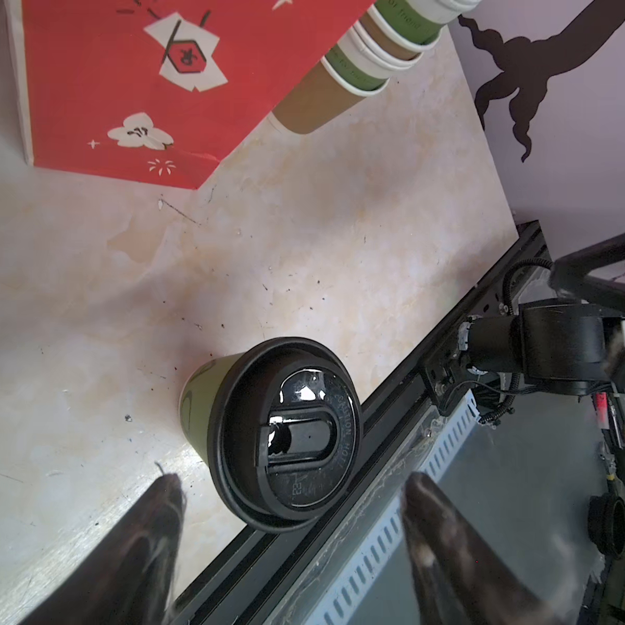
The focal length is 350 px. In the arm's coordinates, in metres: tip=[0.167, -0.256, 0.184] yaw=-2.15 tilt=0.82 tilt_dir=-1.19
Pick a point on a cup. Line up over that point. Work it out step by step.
Cup: at (286, 433)
Spot straight below the gripper: (149, 416)
Offset right in the image ≈ 0.035 m
Offset up in the image ≈ 0.005 m, after correcting for the viewing angle (in raw pixels, the point is below the landing spot)
Image right, in the arm's axes = (cos(yaw), sin(yaw)) = (cos(-2.15), sin(-2.15)) = (-0.547, -0.837)
Image up, in the arm's axes = (-sin(yaw), cos(yaw)) = (0.837, -0.547)
Move = offset right × image right + offset up × image up = 0.035 × (-0.547, -0.837) + 0.005 × (0.837, -0.547) = (-0.015, -0.032) m
Target = tip + move = (0.167, -0.256) + (-0.015, -0.032) = (0.152, -0.288) m
Length of the move = √((-0.015)² + (-0.032)²) = 0.035 m
Lined up before the move (within 0.02 m)? 0.035 ≥ 0.02, so no
